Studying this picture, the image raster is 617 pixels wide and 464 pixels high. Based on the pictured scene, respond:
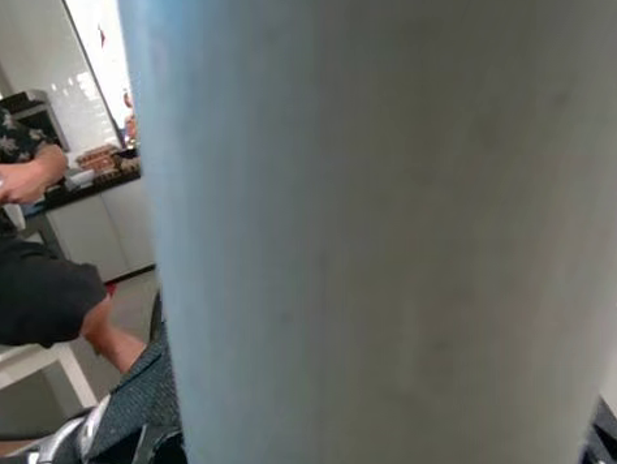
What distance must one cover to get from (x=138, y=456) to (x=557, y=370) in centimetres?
4.8

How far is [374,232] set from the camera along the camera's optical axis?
0.144ft

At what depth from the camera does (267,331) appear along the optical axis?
0.167 feet

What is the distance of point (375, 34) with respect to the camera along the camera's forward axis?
38mm

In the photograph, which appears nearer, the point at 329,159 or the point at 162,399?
the point at 329,159

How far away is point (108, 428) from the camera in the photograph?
6.7cm

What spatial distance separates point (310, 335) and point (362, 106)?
0.02 m

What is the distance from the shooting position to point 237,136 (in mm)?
43

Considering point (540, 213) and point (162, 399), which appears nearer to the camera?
point (540, 213)

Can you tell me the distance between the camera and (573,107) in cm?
4.1

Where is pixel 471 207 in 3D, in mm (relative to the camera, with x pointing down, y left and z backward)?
(-2, -13, -43)

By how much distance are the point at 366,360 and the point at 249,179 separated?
0.02m

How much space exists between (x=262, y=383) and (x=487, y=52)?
37 millimetres

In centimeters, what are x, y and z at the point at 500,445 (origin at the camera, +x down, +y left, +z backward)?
(2.2, -1.9, -5.5)

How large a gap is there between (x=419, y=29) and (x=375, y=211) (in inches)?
0.56

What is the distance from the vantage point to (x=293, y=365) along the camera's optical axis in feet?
0.17

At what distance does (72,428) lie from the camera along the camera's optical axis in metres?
0.28

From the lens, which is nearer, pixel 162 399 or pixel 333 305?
pixel 333 305

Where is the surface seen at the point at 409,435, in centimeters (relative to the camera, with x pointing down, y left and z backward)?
(2.0, -1.0, -5.3)

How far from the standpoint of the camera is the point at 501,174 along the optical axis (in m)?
0.04

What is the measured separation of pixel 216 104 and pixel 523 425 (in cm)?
4.3
